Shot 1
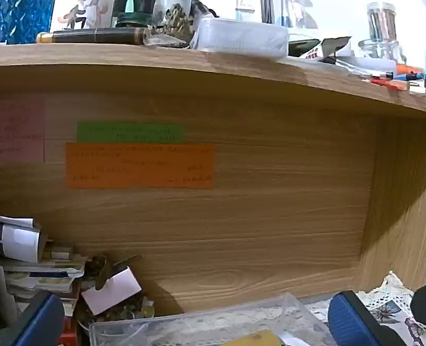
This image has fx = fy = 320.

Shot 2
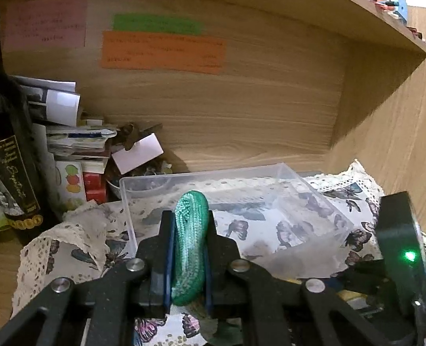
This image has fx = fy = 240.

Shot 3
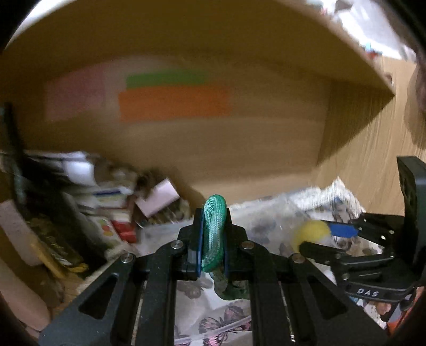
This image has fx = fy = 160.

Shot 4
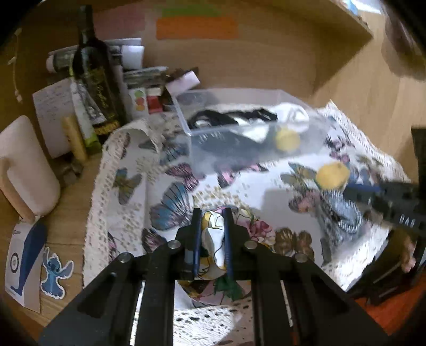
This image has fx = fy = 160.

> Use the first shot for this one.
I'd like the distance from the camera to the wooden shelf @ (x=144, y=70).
222 millimetres.
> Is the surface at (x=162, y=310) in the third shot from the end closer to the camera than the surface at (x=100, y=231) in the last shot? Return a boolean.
True
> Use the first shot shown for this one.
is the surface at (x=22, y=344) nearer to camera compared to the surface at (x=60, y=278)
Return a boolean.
True
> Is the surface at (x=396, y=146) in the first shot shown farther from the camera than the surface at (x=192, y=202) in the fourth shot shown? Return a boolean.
True
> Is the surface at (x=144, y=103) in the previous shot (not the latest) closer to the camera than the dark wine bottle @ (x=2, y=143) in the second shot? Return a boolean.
False
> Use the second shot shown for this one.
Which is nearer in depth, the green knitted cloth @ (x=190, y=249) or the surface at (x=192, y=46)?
The green knitted cloth @ (x=190, y=249).
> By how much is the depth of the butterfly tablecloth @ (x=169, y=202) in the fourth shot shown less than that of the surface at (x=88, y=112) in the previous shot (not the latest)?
39 millimetres.
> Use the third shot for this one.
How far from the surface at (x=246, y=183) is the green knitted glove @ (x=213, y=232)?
323 millimetres.
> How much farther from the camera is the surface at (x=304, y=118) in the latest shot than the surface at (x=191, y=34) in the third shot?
111 millimetres.
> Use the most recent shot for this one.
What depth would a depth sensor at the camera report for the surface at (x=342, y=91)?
340 millimetres.
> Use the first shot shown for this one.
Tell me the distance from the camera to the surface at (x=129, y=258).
447 millimetres.
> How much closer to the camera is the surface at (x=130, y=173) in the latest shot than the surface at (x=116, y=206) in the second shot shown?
83 millimetres.
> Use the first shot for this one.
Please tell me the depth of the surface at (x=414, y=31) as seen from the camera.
446 millimetres.
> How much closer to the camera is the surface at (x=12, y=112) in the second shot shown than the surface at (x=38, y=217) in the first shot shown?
222 millimetres.
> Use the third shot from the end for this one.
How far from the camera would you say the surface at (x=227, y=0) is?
321 millimetres.
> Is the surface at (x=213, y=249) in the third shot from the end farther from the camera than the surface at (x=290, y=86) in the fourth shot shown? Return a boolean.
False
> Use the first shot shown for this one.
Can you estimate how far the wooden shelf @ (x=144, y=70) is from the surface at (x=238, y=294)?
412 millimetres.
